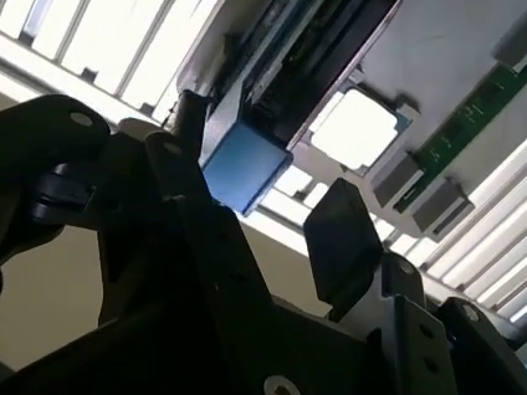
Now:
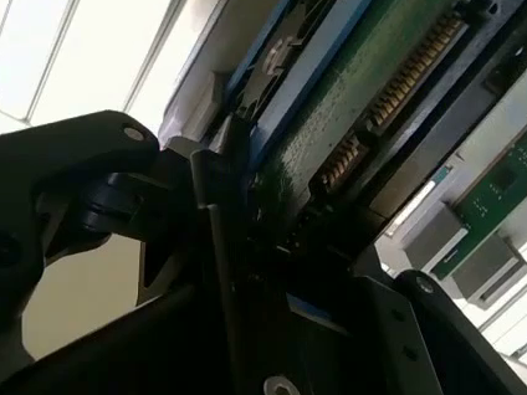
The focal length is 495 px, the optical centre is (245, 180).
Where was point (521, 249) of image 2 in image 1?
[467, 191]
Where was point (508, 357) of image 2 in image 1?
[456, 290]
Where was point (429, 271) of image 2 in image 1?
[391, 207]
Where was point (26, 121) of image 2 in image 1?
[57, 62]
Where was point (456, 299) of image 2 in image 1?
[413, 237]
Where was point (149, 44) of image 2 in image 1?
[168, 4]
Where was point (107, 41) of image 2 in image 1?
[133, 0]
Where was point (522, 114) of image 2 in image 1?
[469, 77]
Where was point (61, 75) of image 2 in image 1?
[92, 27]
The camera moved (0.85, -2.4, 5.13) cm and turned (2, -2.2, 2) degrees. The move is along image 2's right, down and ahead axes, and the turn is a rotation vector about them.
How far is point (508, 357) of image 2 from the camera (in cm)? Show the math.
Same point in image 1: (456, 290)
Lens distortion: small
Corrected for the turn = (456, 290) rotated by (-2, 2.2, -2) degrees = (485, 302)
Shift in y = 302 - 357 = -55 px
Pixels from centre = 302 - 180 = 122 px
Depth = (focal length * move down - pixels from centre * move ahead) / shift = (495 * (-2.4) - 122 * 5.13) / (-55) = (-1188 - 625.86) / (-55) = -1813.86 / (-55) = 33.0 cm
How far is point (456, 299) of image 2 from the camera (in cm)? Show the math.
Same point in image 1: (413, 237)
Lens distortion: small
Corrected for the turn = (413, 237) rotated by (-2, 2.2, -2) degrees = (438, 249)
Shift in y = 249 - 299 = -50 px
Pixels from centre = 249 - 180 = 69 px
Depth = (focal length * move down - pixels from centre * move ahead) / shift = (495 * (-2.4) - 69 * 5.13) / (-50) = (-1188 - 353.97) / (-50) = -1541.97 / (-50) = 30.8 cm
